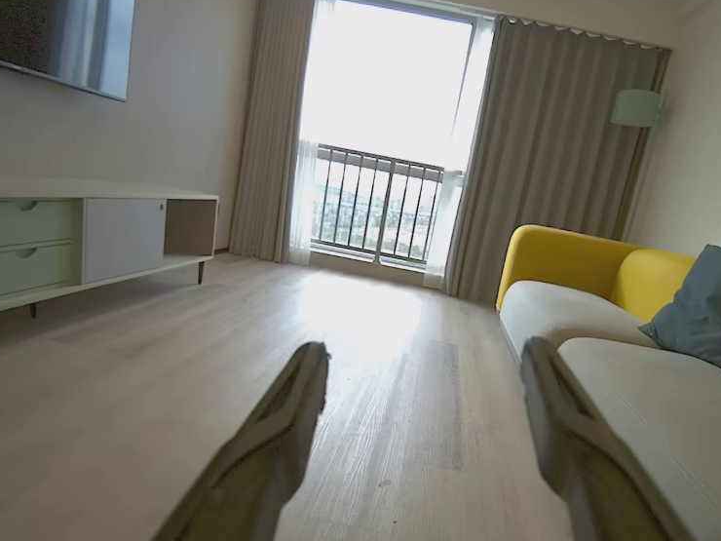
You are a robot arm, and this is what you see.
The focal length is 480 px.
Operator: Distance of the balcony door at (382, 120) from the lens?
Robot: 12.1 ft
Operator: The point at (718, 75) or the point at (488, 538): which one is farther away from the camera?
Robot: The point at (718, 75)
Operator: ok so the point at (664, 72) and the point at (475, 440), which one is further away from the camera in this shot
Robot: The point at (664, 72)
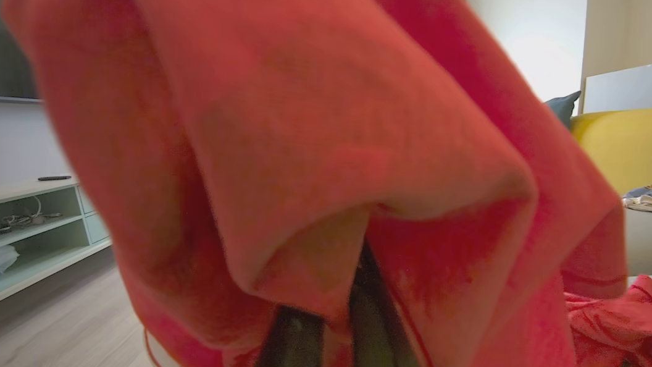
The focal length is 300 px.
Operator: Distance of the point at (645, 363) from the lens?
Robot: 0.8 ft
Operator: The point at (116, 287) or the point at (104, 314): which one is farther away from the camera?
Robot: The point at (116, 287)
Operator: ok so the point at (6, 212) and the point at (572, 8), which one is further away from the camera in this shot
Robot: The point at (572, 8)
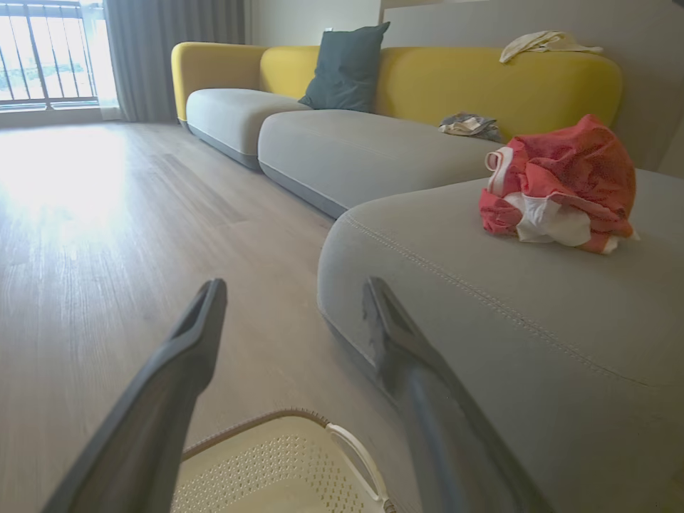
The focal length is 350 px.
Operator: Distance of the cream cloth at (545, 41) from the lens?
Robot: 4.3 ft
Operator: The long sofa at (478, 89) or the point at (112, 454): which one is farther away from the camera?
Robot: The long sofa at (478, 89)
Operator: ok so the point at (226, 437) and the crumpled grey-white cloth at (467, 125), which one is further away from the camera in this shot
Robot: The crumpled grey-white cloth at (467, 125)
